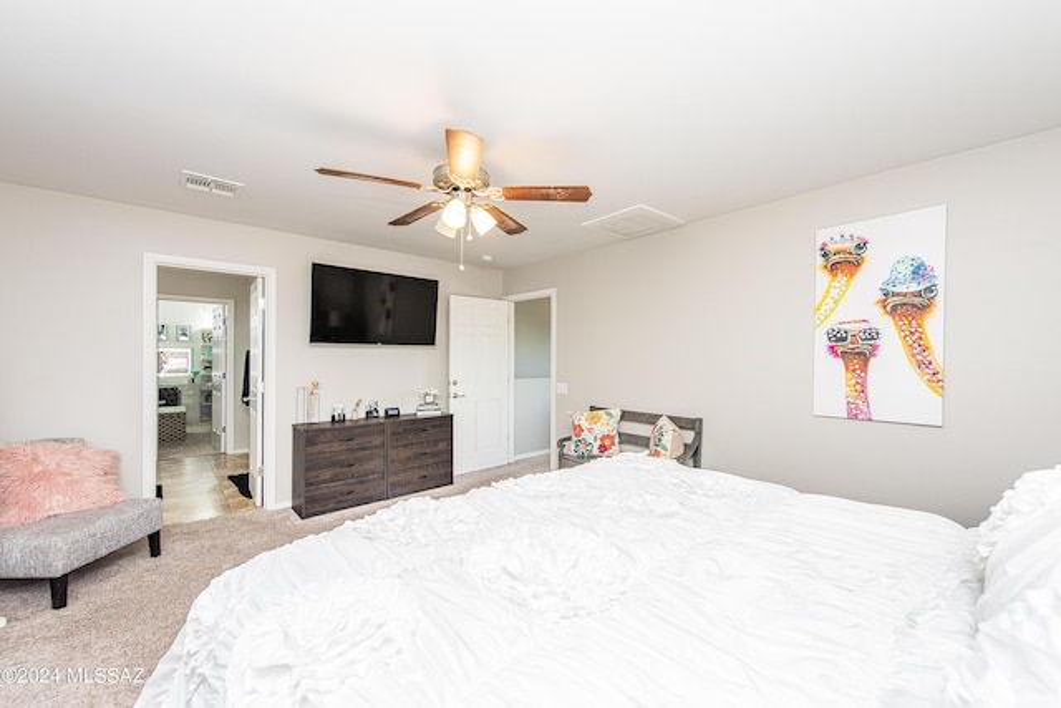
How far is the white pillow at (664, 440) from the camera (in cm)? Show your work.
Edges: (665, 415), (665, 459)
True span: about 35.0 cm
Span in the image = 459 - 415 = 44 px
Focal length: about 440 px
Distance = focal length * true span / span in the image = 440 * 35.0 / 44 = 350.0 cm
